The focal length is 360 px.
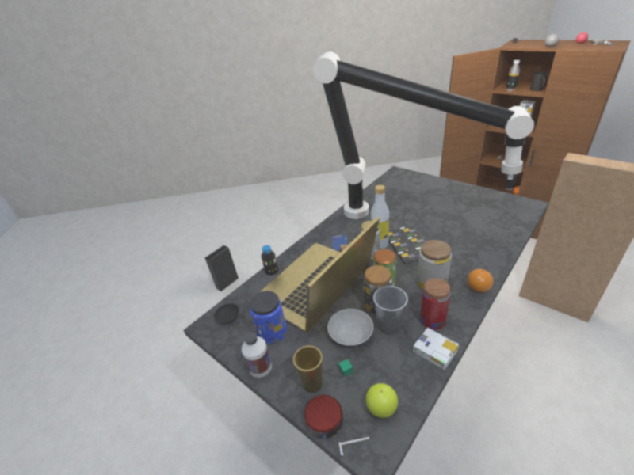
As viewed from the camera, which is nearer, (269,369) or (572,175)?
(269,369)

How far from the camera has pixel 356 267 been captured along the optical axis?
109.8cm

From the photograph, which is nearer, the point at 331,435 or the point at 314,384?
the point at 331,435

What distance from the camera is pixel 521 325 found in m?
2.028

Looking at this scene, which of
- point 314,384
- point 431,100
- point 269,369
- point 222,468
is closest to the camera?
point 314,384

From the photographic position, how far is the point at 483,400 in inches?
67.69

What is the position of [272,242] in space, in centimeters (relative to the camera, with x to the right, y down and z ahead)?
(-36.0, 4.1, 289.3)

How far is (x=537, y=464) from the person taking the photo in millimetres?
1487

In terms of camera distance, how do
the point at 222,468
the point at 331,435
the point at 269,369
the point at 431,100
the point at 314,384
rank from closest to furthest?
the point at 331,435, the point at 314,384, the point at 269,369, the point at 431,100, the point at 222,468

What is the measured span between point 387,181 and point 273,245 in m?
1.424

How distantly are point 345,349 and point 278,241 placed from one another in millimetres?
2000

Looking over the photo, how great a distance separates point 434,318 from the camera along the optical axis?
944mm

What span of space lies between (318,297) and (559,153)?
6.770ft

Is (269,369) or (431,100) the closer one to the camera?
(269,369)

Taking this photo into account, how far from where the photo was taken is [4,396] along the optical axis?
2.011 m

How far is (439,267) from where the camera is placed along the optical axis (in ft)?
3.324

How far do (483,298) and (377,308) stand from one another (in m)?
0.349

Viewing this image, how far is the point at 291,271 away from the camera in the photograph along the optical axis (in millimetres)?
1210

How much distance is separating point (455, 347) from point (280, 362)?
0.448m

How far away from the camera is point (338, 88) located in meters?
1.171

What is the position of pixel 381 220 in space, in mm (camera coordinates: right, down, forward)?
(215, -57, 1200)

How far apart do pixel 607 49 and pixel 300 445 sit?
249.1 cm

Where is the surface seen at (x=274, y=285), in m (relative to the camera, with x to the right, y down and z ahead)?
(-0.137, 0.155, 1.164)
